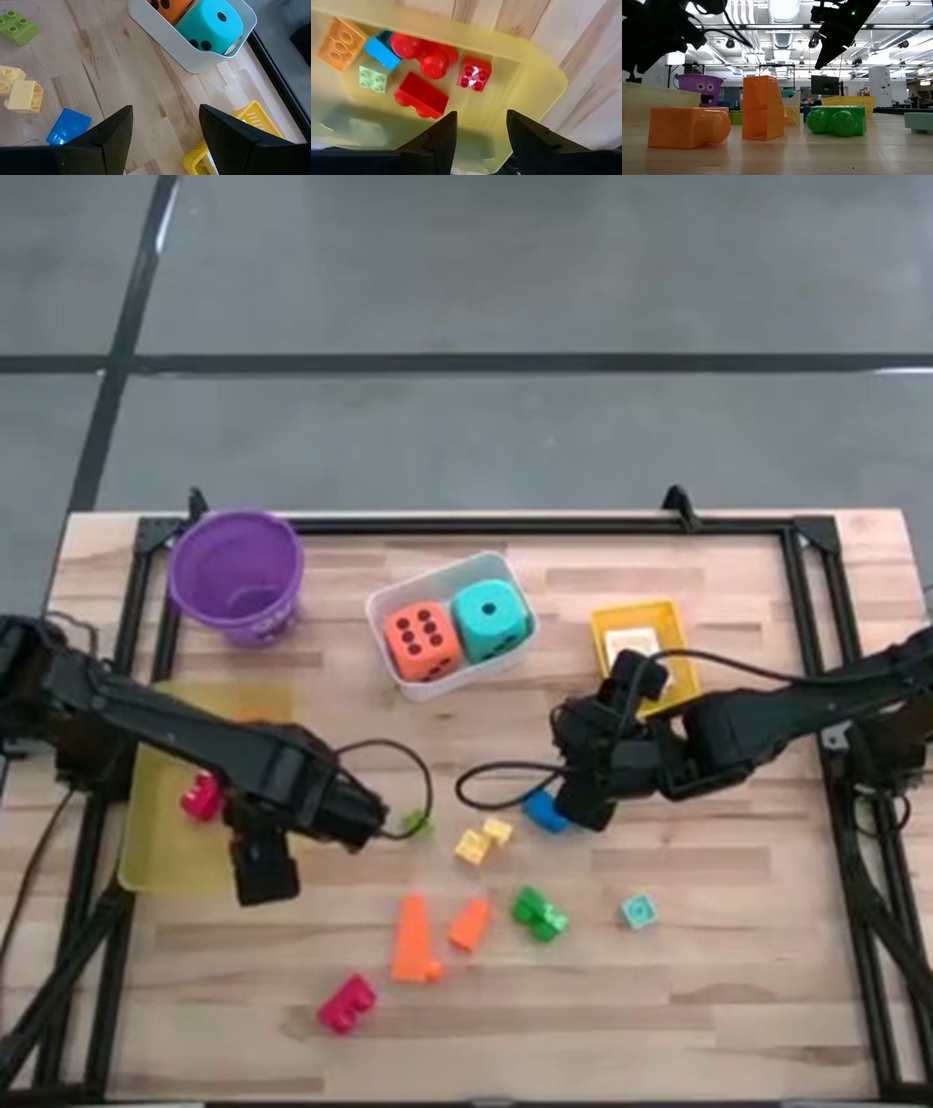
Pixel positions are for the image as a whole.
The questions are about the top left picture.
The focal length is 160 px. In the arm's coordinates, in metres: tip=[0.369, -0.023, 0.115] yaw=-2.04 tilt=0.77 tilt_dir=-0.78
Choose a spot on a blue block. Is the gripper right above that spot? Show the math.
Blue block: at (68, 127)
Going straight down, the gripper lands at: (137, 130)
Gap right in the image ≈ -0.082 m
Gap up in the image ≈ -0.002 m
Image right, in the arm's axes = (cos(yaw), sin(yaw)) = (cos(-2.04), sin(-2.04)) = (-0.452, -0.892)
Image up, in the arm's axes = (-sin(yaw), cos(yaw)) = (0.892, -0.452)
Move = gap right × image right + gap up × image up = -0.082 × (-0.452, -0.892) + (-0.002) × (0.892, -0.452) = (0.035, 0.074) m
New position = tip + move = (0.369, -0.023) + (0.035, 0.074) = (0.404, 0.051) m
Length of the move = √(0.035² + 0.074²) = 0.082 m
Lined up (within 0.02 m)? 0.082 ≥ 0.02, so no
